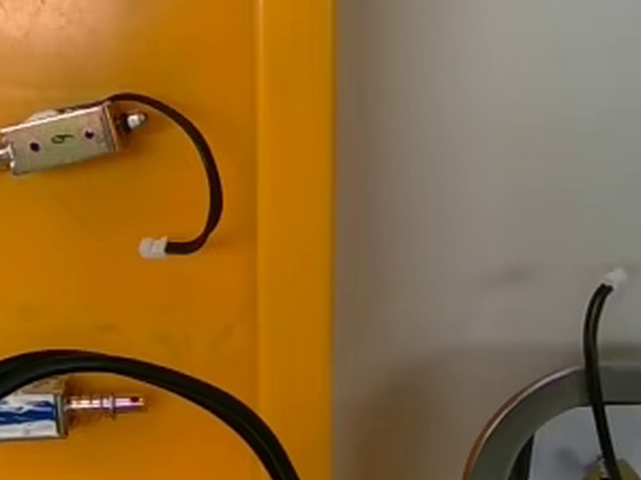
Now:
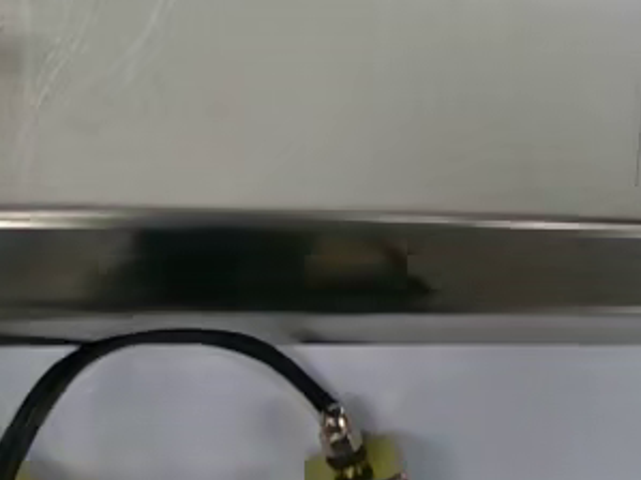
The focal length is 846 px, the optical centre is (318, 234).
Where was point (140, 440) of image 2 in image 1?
out of view
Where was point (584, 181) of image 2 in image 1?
out of view
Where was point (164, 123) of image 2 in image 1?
out of view
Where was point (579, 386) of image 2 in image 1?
out of view
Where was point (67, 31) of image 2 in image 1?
out of view
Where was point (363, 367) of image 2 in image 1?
out of view
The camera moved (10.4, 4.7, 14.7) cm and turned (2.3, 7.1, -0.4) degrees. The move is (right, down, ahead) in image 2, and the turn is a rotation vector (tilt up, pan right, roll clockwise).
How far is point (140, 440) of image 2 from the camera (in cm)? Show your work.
Same point in image 1: out of view, so can't triangulate
Estimated depth: about 12.8 cm
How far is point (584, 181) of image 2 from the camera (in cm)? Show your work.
Same point in image 1: out of view, so can't triangulate
Estimated depth: about 13.4 cm
